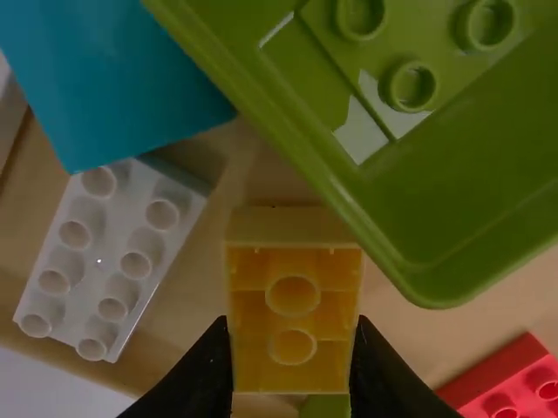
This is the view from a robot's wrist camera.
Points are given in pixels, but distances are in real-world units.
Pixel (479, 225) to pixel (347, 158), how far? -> 1.1 in
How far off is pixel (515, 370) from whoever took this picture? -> 4.4 in
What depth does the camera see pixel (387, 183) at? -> 2.6 in
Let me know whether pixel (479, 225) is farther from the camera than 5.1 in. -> no
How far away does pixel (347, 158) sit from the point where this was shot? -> 2.8 in
